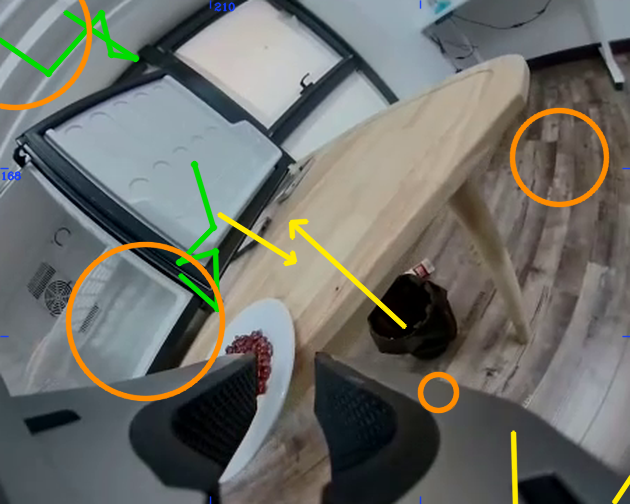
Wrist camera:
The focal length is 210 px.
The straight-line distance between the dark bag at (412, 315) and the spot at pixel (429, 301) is 19.0 cm.
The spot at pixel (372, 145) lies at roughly 27.3 cm from the camera.
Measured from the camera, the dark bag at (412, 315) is 74.6 cm away.
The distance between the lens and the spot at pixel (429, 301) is 58.2 cm.
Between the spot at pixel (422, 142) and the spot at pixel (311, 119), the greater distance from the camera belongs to the spot at pixel (311, 119).
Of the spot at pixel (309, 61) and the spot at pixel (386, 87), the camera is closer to the spot at pixel (309, 61).
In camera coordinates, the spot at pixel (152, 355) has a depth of 27.0 cm.
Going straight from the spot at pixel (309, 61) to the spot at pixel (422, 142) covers 137.0 cm.
